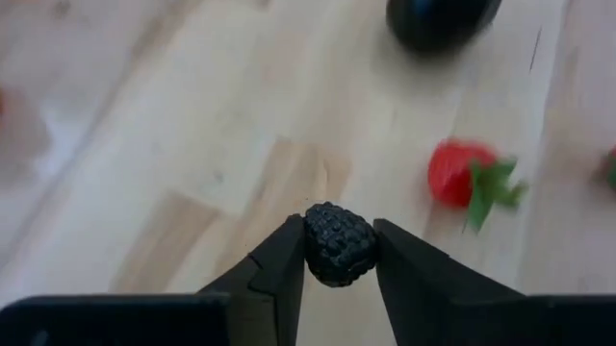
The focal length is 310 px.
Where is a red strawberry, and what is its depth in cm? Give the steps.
Position in the image: (469, 174)
Opposite edges: (454, 207), (494, 152)
Apparent size = √((494 - 454)² + (207 - 152)²) = 68 px
True size ≈ 2.9 cm
Distance from the camera = focal length × true size / apparent size = 310 × 2.9 / 68 = 13.2 cm
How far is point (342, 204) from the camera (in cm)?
15.7
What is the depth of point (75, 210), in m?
0.157
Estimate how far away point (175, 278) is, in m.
0.146
